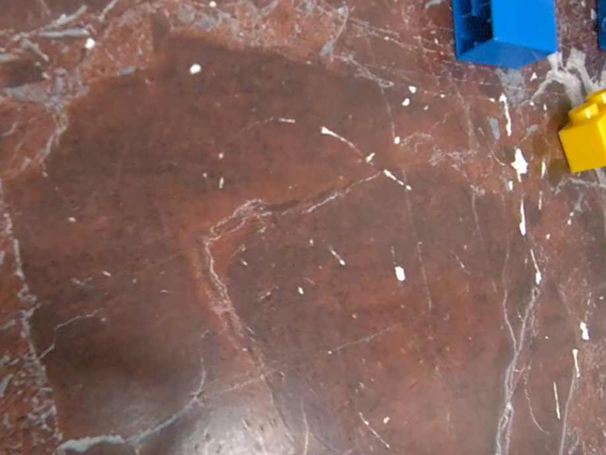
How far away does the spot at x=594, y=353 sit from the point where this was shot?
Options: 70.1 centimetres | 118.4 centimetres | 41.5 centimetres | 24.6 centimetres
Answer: 24.6 centimetres
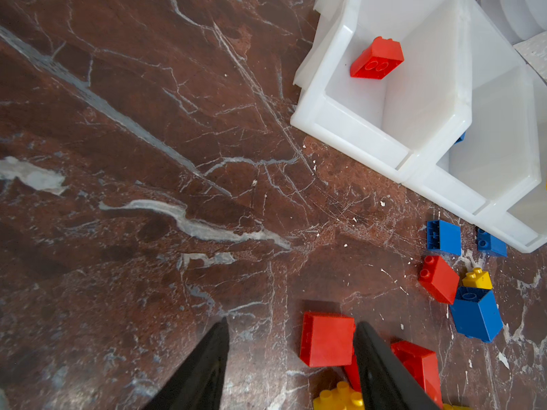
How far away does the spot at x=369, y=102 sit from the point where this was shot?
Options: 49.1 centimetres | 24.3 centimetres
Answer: 24.3 centimetres
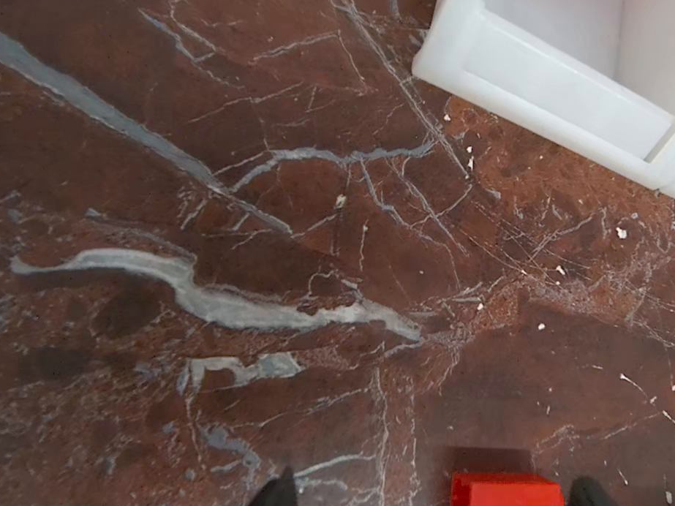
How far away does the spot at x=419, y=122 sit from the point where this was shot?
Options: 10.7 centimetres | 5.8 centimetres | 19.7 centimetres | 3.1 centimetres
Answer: 19.7 centimetres
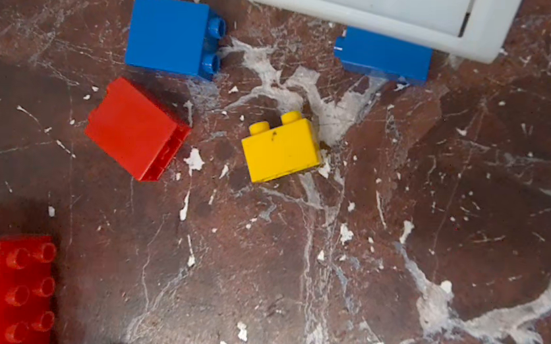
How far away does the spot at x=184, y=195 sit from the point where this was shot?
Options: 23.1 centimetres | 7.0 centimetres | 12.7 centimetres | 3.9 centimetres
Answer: 23.1 centimetres
